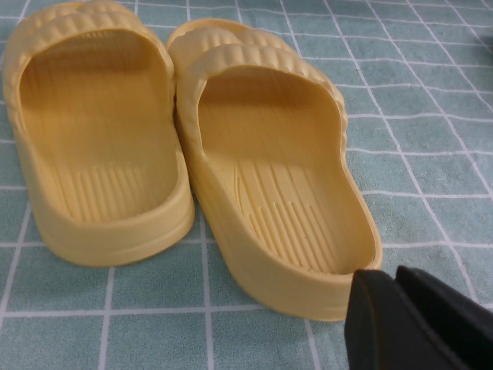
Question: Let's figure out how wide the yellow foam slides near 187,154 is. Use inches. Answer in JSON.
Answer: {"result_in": 3.8}

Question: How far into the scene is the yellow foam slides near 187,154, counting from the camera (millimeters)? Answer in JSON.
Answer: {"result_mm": 264}

